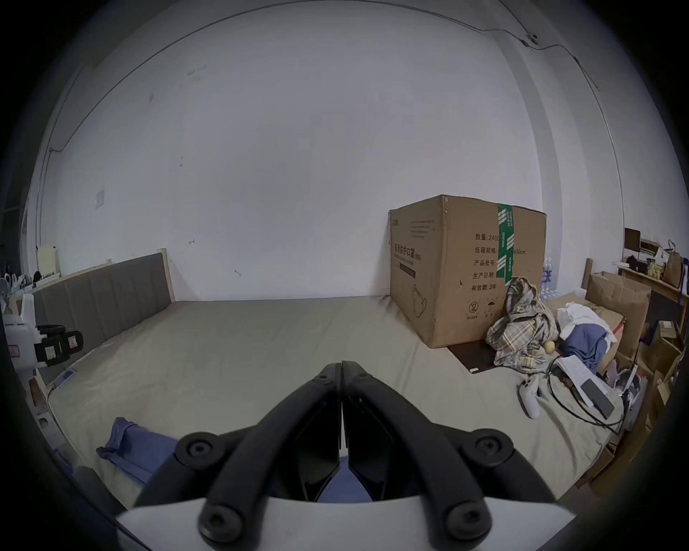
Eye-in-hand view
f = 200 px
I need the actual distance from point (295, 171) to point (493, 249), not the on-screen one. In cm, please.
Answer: approx 81.5cm
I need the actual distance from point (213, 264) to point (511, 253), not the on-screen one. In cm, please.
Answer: approx 123.9cm
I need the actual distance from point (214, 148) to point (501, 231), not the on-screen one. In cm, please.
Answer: approx 122.6cm
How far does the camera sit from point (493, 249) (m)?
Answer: 0.457m or so.
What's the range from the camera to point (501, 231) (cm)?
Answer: 44.3cm from the camera.
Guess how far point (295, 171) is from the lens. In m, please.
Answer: Close to 0.811m.
